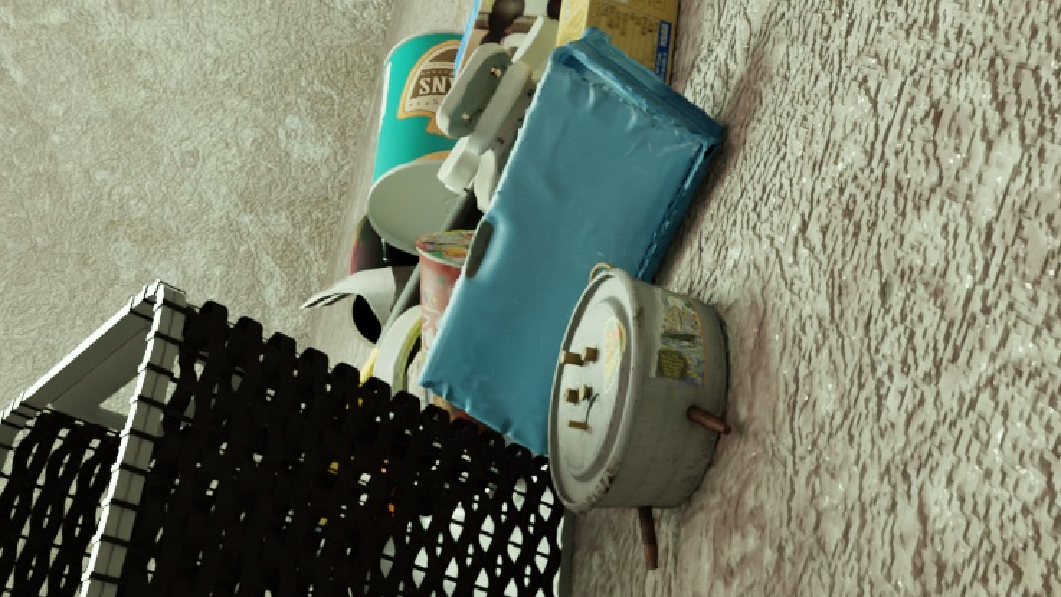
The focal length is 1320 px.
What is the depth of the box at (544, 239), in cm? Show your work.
Edges: (650, 71), (476, 420)
Real span across the view: about 19.7 cm
Span in the image = sqrt((650 - 476)^2 + (420 - 71)^2) = 390 px
Depth = focal length * real span / span in the image = 1320 * 19.7 / 390 = 66.7 cm
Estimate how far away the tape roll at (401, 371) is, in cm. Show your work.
Edges: (414, 306), (447, 423)
Real span across the view: about 7.7 cm
Span in the image = sqrt((447 - 414)^2 + (423 - 306)^2) = 122 px
Depth = focal length * real span / span in the image = 1320 * 7.7 / 122 = 83.3 cm
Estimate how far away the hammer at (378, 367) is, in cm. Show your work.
Edges: (188, 330), (475, 208)
Real span across the view: about 20.6 cm
Span in the image = sqrt((475 - 188)^2 + (330 - 208)^2) = 312 px
Depth = focal length * real span / span in the image = 1320 * 20.6 / 312 = 87.2 cm
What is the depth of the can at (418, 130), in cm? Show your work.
Edges: (416, 35), (411, 255)
Real span across the view: about 16.5 cm
Span in the image = sqrt((416 - 411)^2 + (255 - 35)^2) = 220 px
Depth = focal length * real span / span in the image = 1320 * 16.5 / 220 = 99.0 cm
